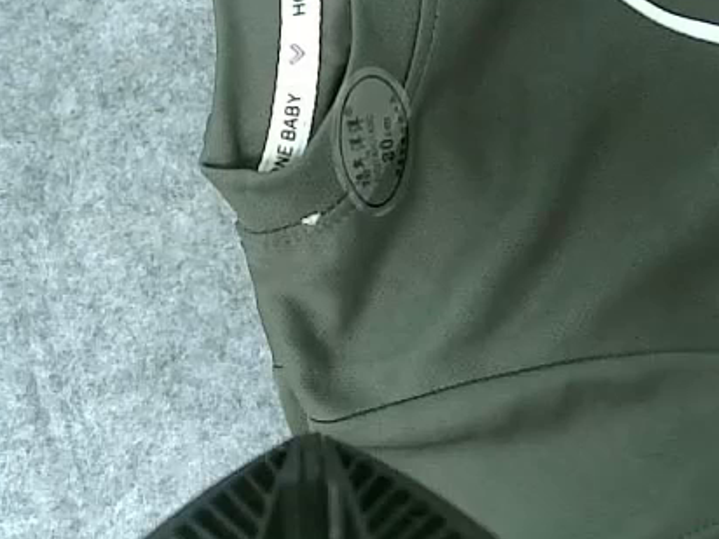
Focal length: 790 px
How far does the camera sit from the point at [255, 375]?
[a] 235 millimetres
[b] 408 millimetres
a
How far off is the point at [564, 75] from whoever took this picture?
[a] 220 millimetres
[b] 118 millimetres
a
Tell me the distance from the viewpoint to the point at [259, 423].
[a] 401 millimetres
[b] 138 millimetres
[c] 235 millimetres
c
